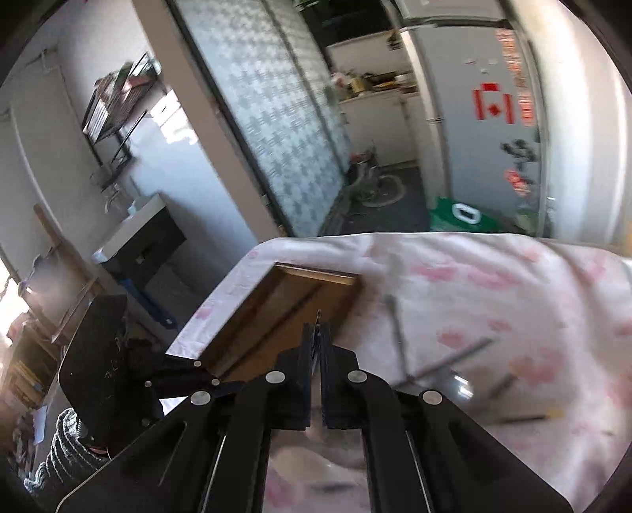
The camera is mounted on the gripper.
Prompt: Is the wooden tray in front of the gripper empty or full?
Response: The wooden tray appears to be largely empty.

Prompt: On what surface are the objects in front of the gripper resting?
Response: A table with a floral cloth.

Prompt: Estimate the distance between the camera and the spot at (247, 206). I need it in cm. Answer in JSON.
Response: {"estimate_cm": 81.5}

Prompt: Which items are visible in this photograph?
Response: A black gripper, a brown wooden tray, a pink and white floral cloth, several utensil-like objects, a refrigerator with a Canadian flag on it, a wall-mounted rack and a green item are visible.

Prompt: Depth check: which is nearer the camera, the spot at (142, 296) or the table at (493, 277)? Answer in JSON.
Response: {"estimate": "table at (493, 277)"}

Prompt: From the camera's viewpoint, is the spot at (497, 185) closer in than the spot at (365, 360)? Answer in JSON.
Response: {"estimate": false}

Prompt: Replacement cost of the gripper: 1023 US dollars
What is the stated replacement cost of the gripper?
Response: 1023 US dollars.

